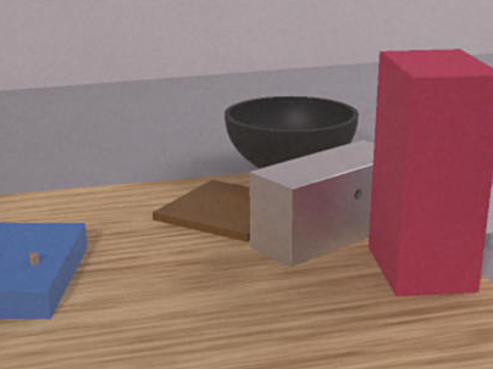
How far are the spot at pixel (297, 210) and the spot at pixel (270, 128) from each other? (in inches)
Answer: 9 inches
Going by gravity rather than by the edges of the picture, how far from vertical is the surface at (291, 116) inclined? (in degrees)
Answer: 19°
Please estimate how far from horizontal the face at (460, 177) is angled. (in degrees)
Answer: 90°
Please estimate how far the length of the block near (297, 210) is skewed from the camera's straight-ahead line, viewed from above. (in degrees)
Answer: 51°
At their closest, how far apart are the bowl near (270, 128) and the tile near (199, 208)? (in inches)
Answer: 1 inch
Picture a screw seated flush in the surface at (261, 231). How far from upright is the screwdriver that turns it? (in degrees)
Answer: 90°
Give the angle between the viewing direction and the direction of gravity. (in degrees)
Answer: 70°
